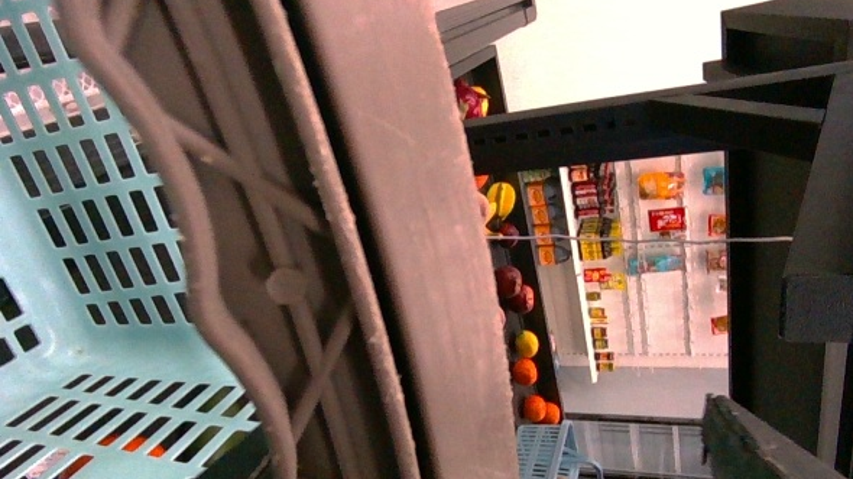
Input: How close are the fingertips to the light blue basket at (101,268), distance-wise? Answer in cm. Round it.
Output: Distance is 29 centimeters.
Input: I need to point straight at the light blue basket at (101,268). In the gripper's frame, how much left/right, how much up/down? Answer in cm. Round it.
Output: The gripper should go 20 centimeters to the left and 7 centimeters down.
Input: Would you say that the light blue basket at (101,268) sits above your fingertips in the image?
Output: Yes.
